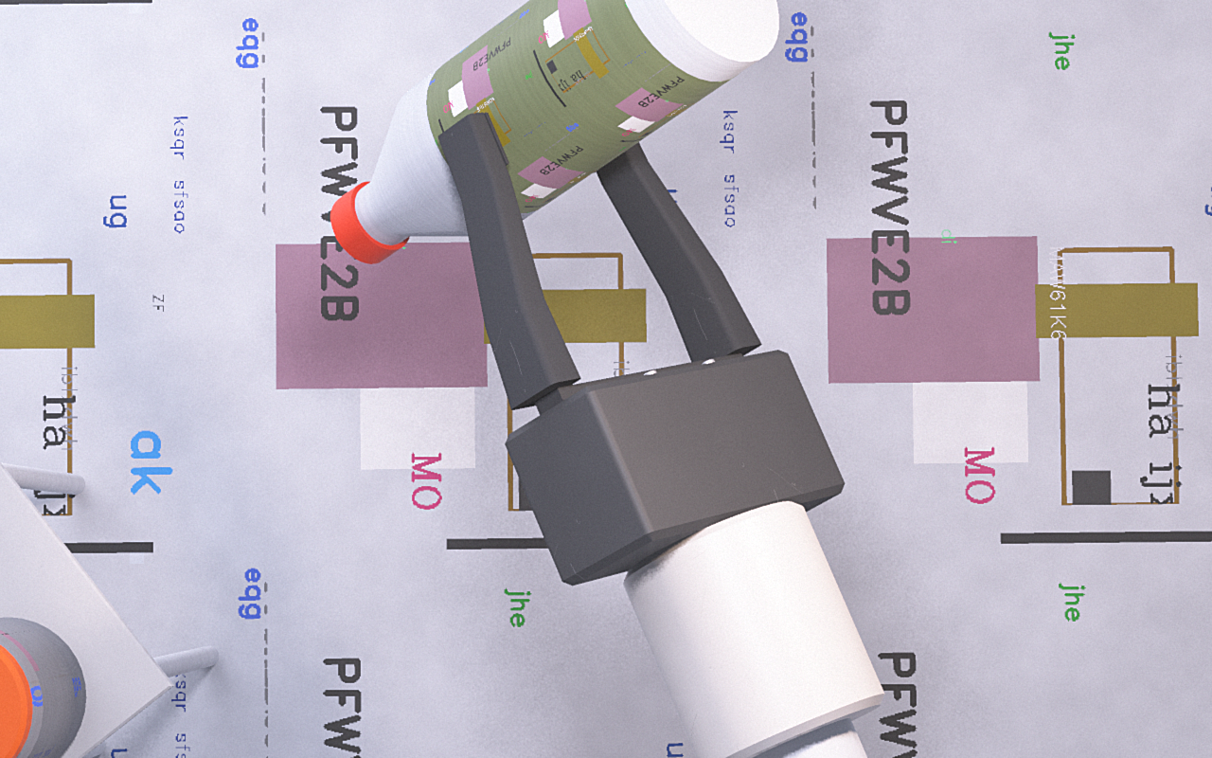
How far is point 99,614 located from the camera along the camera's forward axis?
1330 millimetres

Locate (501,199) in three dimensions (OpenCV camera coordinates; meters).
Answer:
(-0.038, -0.065, 1.154)

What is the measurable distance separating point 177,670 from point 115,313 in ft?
0.756

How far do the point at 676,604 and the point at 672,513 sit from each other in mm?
36

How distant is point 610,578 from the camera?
1.569 m

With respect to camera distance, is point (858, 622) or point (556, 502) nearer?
point (556, 502)

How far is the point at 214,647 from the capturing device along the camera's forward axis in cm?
156.8

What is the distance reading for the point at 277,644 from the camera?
61.74 inches

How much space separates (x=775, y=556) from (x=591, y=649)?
1.450 ft

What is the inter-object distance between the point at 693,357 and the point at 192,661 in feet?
1.184

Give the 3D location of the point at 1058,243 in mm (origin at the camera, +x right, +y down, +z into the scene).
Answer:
(223, -67, 1578)

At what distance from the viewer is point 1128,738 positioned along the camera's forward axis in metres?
1.564

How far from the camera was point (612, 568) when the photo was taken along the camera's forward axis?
114.1cm

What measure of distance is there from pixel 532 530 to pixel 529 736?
0.101 meters

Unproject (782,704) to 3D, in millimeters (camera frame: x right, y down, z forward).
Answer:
(62, 114, 1122)

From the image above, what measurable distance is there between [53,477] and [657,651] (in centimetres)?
43.5

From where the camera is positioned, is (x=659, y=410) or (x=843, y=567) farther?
(x=843, y=567)

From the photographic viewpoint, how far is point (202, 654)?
1510mm

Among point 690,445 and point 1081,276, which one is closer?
point 690,445

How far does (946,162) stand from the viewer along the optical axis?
1.580 metres

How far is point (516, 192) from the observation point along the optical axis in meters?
1.189
